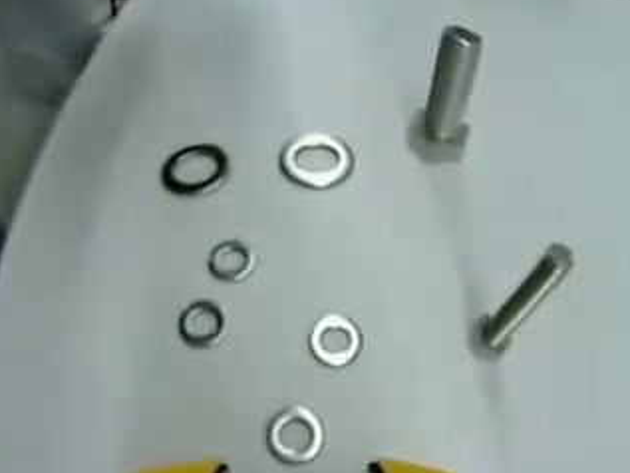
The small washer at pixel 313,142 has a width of 34 mm.
